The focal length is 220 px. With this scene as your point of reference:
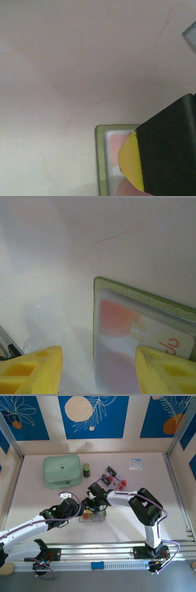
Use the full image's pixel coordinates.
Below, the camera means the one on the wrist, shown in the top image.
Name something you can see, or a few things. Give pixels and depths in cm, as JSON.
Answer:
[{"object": "table", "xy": [17, 83], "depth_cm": 20.3}]

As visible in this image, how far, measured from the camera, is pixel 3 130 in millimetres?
187

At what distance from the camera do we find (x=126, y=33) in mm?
248

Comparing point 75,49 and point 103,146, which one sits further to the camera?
point 75,49

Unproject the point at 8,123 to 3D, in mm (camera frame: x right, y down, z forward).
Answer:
(-78, 22, 190)

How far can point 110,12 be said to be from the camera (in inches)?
9.91

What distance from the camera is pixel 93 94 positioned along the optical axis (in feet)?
0.711

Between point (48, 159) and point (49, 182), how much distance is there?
1.9 cm

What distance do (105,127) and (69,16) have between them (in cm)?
12.3

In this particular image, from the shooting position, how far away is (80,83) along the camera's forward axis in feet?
0.712

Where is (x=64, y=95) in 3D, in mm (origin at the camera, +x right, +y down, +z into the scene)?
(-31, -2, 210)

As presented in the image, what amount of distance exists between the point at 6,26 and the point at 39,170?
0.142 m

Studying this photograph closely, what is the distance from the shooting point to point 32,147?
0.188 m

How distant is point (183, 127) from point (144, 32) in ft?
0.536

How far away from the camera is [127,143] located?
0.462 feet

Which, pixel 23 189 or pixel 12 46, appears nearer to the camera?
pixel 23 189

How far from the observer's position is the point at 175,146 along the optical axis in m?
0.117

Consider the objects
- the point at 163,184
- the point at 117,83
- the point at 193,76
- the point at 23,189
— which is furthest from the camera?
the point at 193,76
